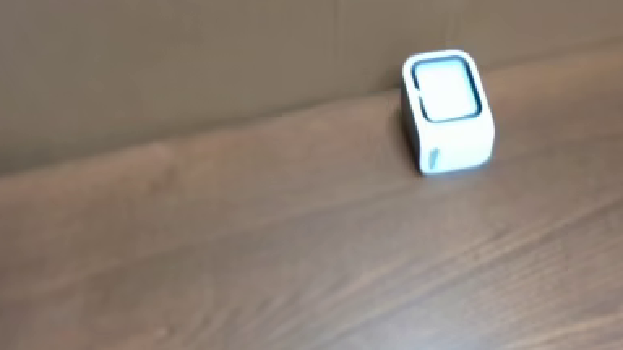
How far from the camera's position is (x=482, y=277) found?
536 mm

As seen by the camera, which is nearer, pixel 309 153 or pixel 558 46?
pixel 309 153

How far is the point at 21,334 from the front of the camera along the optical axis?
1.758ft

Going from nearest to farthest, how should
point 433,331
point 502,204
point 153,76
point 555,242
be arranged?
point 433,331, point 555,242, point 502,204, point 153,76

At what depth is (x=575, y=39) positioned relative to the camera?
0.74 metres

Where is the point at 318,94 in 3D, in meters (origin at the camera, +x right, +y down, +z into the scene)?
(0.011, -0.106, 0.712)

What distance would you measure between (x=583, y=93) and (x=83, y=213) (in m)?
0.66

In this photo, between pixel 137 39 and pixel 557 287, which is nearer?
pixel 557 287

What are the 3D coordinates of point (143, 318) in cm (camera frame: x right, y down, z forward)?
(-16.6, 14.4, 53.7)

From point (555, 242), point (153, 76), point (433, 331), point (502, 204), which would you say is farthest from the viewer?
point (153, 76)

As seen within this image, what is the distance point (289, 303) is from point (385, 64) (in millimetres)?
345

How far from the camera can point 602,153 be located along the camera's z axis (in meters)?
0.63

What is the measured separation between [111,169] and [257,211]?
197 mm

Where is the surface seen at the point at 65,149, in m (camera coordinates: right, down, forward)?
(-0.303, -0.030, 0.686)

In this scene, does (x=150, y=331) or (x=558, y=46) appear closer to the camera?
(x=150, y=331)

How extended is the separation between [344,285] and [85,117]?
0.37 meters

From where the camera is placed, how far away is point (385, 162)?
0.65m

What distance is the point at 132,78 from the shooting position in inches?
25.00

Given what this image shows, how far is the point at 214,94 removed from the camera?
2.212 ft

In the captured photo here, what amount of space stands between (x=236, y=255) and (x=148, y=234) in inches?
4.13

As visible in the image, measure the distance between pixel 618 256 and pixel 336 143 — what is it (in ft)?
1.16

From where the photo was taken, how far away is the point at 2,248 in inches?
23.78

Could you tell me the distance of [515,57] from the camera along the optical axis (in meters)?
0.74
